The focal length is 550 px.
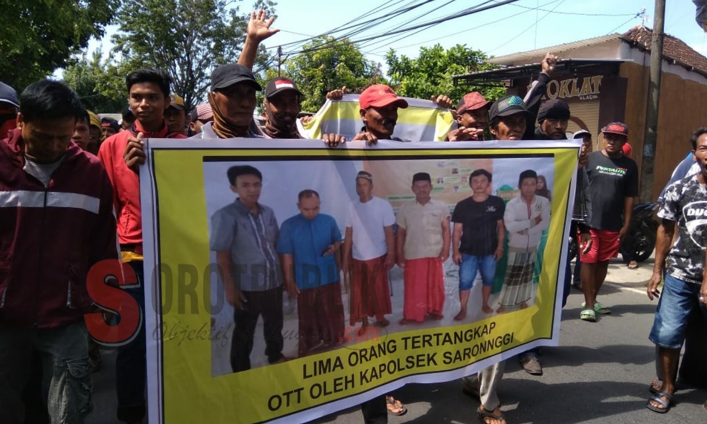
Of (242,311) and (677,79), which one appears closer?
(242,311)

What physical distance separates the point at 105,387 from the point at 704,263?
3997 mm

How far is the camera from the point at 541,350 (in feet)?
14.7

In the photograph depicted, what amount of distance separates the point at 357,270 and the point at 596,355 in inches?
109

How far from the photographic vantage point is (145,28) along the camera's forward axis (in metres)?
23.9

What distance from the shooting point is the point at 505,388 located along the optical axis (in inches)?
148

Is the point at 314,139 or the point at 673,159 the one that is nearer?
the point at 314,139

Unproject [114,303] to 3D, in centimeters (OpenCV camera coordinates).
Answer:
(-112, 43, 259)

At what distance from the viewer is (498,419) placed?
125 inches

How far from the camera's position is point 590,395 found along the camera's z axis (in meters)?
3.69

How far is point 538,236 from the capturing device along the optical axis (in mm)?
3330

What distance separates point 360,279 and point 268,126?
1208 millimetres

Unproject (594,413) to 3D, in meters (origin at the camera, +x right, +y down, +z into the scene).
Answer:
(1.50, 1.26, 3.44)

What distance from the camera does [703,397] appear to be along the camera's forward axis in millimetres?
3678

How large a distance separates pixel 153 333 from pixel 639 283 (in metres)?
6.73

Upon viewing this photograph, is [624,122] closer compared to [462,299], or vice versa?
[462,299]

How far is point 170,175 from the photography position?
221 cm

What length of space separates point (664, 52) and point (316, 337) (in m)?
17.7

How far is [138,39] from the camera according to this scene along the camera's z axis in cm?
2416

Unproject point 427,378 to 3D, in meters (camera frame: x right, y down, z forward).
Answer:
(0.39, 0.88, 2.92)

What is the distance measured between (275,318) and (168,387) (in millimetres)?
518

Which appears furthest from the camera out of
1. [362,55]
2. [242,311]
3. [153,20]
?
[153,20]

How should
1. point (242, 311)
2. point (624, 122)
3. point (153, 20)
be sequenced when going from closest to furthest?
point (242, 311) → point (624, 122) → point (153, 20)
